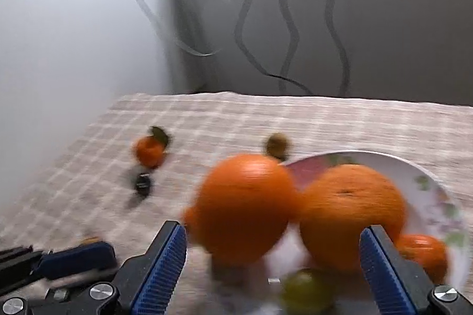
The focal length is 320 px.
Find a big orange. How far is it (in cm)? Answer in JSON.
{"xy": [350, 199], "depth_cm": 18.7}
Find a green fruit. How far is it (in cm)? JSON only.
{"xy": [307, 295], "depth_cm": 17.6}
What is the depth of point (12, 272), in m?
0.145
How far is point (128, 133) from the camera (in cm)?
45.4
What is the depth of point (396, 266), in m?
0.087
